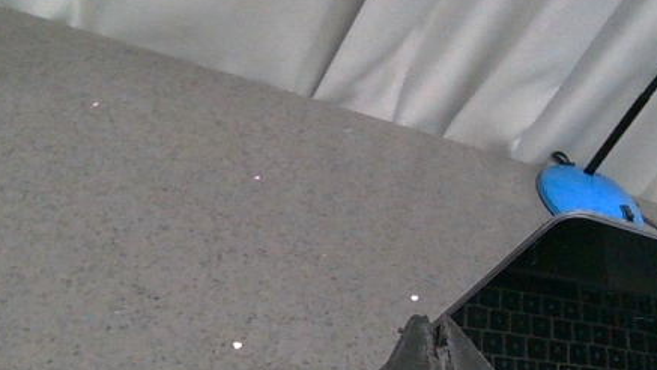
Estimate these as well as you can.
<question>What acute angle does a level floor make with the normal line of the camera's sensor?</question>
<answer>34 deg</answer>
